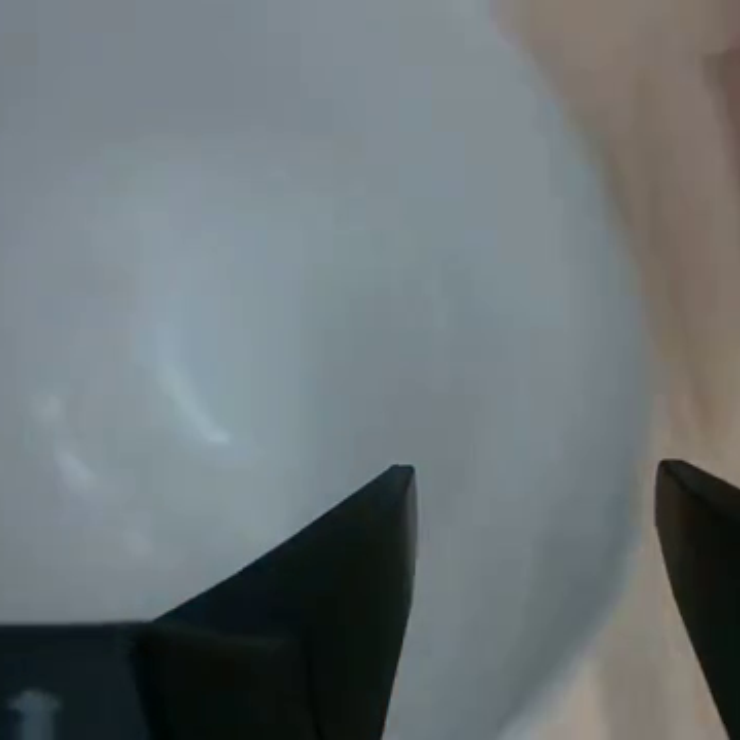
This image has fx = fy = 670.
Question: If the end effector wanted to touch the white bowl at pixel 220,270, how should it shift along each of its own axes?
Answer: Left by 7.0 cm; up by 2.5 cm; forward by 6.1 cm

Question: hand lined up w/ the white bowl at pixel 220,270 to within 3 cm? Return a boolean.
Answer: False

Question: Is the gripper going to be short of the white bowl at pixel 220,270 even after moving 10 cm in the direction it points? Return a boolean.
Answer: False

